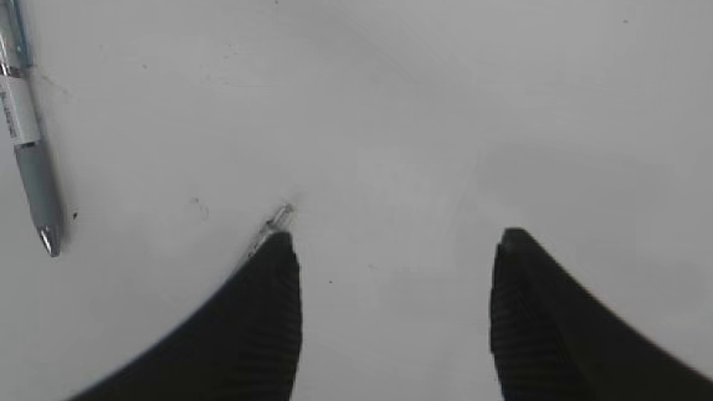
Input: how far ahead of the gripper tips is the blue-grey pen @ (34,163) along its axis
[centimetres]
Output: Around 15.7 cm to go.
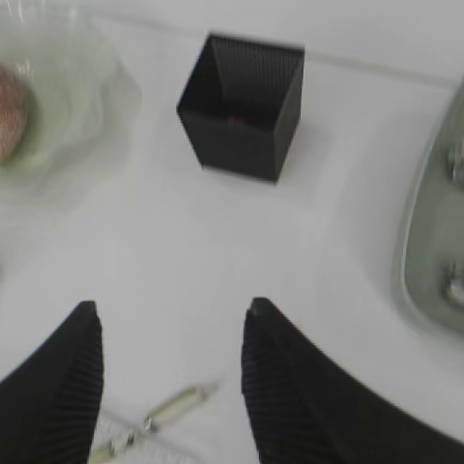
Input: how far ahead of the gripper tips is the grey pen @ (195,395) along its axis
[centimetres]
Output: Around 17.8 cm to go.
